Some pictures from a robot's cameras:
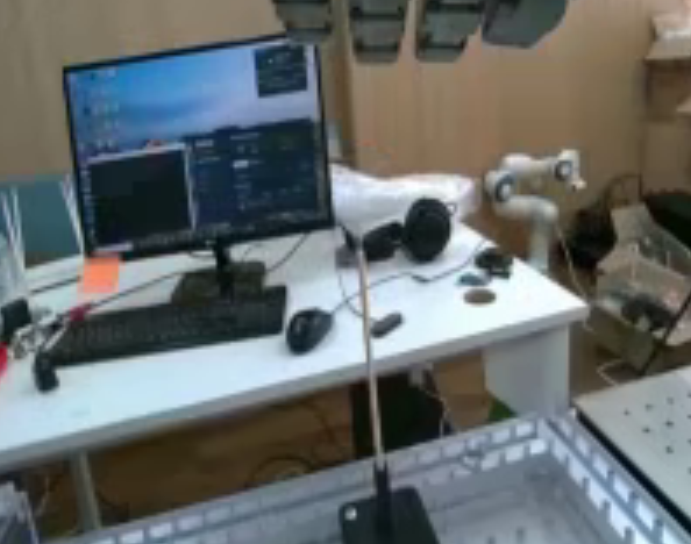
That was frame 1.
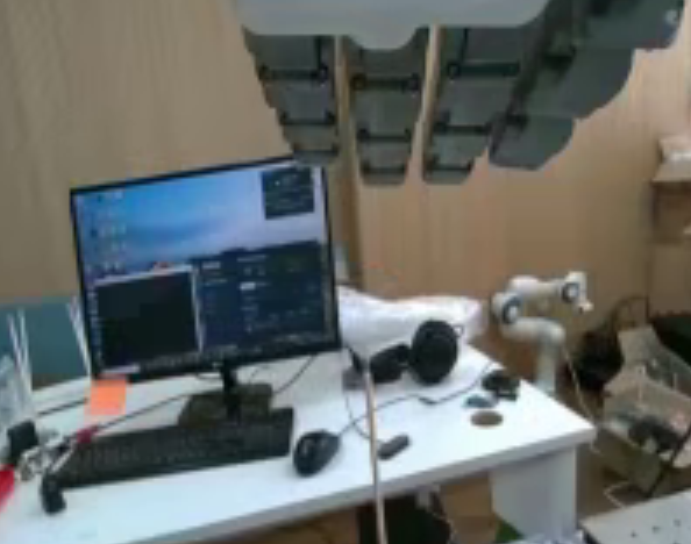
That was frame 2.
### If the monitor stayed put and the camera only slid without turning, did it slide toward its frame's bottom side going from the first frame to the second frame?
no

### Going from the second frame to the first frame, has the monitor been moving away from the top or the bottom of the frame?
the bottom

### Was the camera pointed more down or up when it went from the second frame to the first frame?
down

